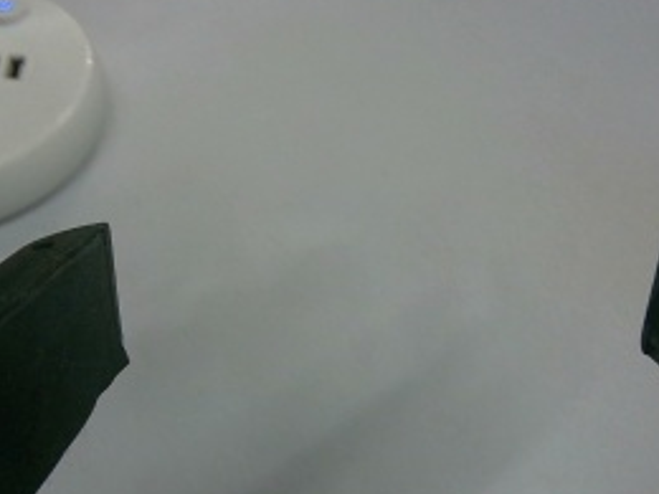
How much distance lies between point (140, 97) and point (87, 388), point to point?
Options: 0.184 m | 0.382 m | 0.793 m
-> 0.184 m
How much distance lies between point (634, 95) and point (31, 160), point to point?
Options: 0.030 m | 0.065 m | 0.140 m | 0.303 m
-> 0.303 m
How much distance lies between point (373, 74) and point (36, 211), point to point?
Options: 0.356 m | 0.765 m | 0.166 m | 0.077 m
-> 0.166 m
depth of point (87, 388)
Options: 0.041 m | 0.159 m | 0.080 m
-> 0.080 m
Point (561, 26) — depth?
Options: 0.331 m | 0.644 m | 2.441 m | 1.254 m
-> 0.331 m
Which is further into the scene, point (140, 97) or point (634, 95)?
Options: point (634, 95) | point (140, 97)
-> point (634, 95)
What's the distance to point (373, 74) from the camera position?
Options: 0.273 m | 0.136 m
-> 0.273 m
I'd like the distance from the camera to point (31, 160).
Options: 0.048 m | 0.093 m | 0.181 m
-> 0.181 m
